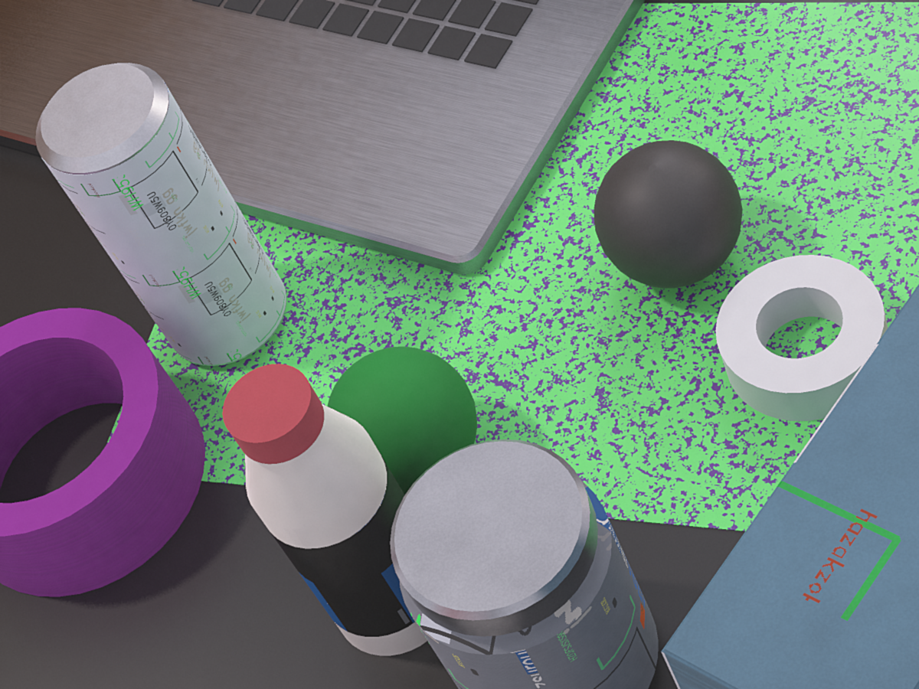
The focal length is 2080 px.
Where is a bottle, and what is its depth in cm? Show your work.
Position in the image: (324, 503)
Opposite edges: (280, 546), (390, 470)
Size in pixels = sqrt((390 - 280)**2 + (546 - 470)**2) = 134 px
Real size ~ 4.5 cm
Depth = focal length * real size / size in pixels = 2080 * 4.5 / 134 = 69.9 cm
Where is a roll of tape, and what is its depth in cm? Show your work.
Position in the image: (783, 304)
Opposite edges: (744, 401), (842, 261)
Size in pixels = sqrt((842 - 744)**2 + (401 - 261)**2) = 171 px
Real size ~ 6.4 cm
Depth = focal length * real size / size in pixels = 2080 * 6.4 / 171 = 77.8 cm
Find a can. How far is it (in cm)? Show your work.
Position in the image: (161, 212)
Opposite edges: (105, 249), (221, 180)
Size in pixels = sqrt((221 - 105)**2 + (249 - 180)**2) = 135 px
Real size ~ 5.2 cm
Depth = focal length * real size / size in pixels = 2080 * 5.2 / 135 = 80.1 cm
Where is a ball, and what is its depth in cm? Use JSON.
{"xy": [407, 408], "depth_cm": 74.9}
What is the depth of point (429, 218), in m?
0.853
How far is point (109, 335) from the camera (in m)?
0.817
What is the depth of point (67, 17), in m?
0.991
